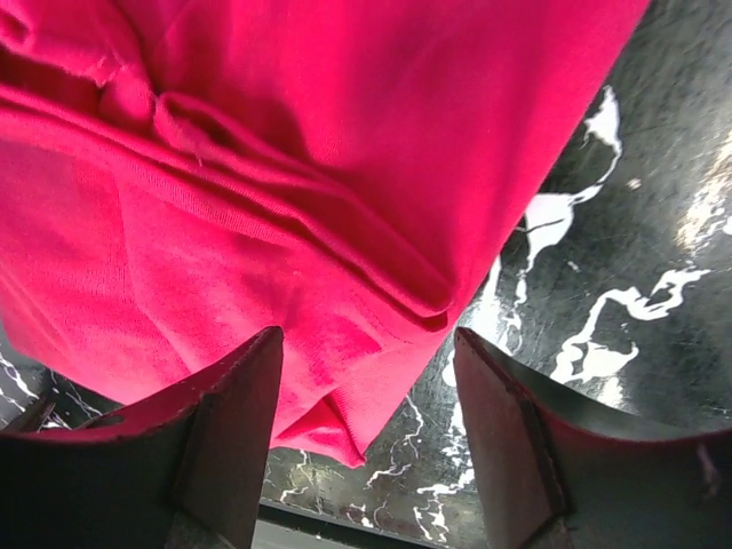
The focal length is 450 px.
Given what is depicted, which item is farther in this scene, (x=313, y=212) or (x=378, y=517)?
(x=378, y=517)

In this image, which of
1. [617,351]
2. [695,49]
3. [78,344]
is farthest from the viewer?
[78,344]

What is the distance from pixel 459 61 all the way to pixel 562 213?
0.169ft

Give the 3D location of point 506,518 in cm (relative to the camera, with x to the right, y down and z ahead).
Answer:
(2.8, 5.0, 9.3)

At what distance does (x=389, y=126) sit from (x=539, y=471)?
0.08m

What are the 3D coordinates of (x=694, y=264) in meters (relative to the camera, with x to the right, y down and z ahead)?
(0.090, -0.004, 0.123)

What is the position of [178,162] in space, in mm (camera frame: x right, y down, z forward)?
(-48, -29, 112)

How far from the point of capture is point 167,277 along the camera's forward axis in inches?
5.63

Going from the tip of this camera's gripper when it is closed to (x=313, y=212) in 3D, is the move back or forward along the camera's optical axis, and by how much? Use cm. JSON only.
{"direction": "back", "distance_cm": 2.8}

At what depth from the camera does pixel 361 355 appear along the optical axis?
0.519 ft

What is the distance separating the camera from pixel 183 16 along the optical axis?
10.2 cm

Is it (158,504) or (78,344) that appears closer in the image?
(158,504)

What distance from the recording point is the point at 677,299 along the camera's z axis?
131mm

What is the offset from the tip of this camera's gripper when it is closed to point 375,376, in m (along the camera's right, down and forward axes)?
(0.004, 0.018, 0.023)

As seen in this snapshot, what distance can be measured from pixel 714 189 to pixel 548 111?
0.05 meters

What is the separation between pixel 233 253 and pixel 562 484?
10.5cm

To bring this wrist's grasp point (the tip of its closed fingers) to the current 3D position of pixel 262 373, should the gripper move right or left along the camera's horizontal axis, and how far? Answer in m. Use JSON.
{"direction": "left", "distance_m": 0.028}

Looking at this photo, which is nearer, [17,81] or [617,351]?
[17,81]

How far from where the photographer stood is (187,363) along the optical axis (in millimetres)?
167

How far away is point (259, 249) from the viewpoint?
134mm

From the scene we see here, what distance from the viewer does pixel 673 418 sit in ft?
0.53

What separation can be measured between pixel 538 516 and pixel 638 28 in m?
0.10

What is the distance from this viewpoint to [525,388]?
0.305 feet

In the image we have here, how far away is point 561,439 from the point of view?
6.6 centimetres

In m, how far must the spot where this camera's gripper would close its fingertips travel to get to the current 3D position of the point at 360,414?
0.06

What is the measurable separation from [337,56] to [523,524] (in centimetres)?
10.5

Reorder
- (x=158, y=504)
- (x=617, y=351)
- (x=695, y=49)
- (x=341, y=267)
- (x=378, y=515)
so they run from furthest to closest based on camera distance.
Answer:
(x=378, y=515) > (x=617, y=351) > (x=341, y=267) > (x=695, y=49) > (x=158, y=504)
